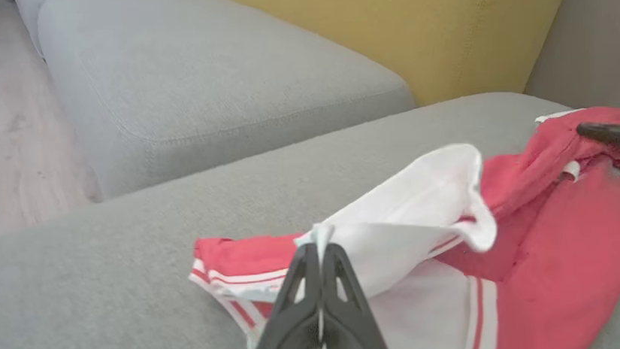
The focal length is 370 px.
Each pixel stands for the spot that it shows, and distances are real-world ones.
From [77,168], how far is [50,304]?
3.069 ft

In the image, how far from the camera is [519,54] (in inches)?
30.93

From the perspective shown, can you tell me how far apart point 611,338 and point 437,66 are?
0.626m

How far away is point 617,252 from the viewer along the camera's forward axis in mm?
266

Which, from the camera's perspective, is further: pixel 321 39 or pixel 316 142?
pixel 321 39

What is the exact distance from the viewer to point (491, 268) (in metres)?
0.237

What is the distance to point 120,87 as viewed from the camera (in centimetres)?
59.2

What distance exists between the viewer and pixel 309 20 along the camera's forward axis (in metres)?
1.032

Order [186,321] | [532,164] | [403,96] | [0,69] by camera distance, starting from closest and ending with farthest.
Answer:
[186,321], [532,164], [403,96], [0,69]

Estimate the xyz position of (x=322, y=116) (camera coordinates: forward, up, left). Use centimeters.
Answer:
(60.8, 9.1, -2.0)

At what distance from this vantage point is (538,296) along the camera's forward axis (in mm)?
219

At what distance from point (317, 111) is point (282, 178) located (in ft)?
0.912

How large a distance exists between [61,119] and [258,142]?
1025 millimetres

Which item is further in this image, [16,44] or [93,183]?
[16,44]

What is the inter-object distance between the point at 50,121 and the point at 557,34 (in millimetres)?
1447

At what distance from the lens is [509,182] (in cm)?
30.9

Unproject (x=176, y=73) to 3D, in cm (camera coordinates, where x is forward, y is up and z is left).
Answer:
(61.5, 16.0, 21.4)

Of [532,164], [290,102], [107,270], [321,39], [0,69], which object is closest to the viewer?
[107,270]

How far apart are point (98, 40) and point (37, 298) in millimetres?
698

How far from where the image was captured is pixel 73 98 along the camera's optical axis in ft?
2.430

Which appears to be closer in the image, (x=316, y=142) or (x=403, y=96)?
(x=316, y=142)

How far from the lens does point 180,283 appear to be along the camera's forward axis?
230mm

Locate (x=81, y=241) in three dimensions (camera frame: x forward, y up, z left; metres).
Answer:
(0.269, -0.049, 0.169)
